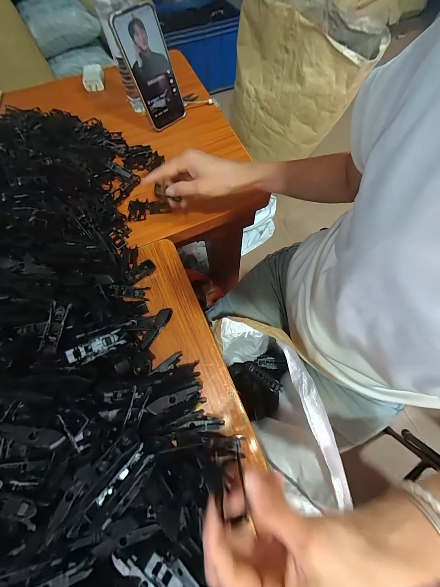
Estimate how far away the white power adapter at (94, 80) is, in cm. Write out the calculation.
Edge pixels: (93, 64), (93, 92)
Actual span ≈ 6.5 cm
Span in the image = 92 - 64 = 28 px
Focal length ≈ 240 px
Distance from the camera = focal length · actual span / span in the image = 240 · 6.5 / 28 = 55.7 cm
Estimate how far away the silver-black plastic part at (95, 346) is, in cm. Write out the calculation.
Edge pixels: (67, 361), (126, 333)
Actual span ≈ 7.6 cm
Span in the image = √((126 - 67)² + (361 - 333)²) = 65 px
Distance from the camera = focal length · actual span / span in the image = 240 · 7.6 / 65 = 28.1 cm
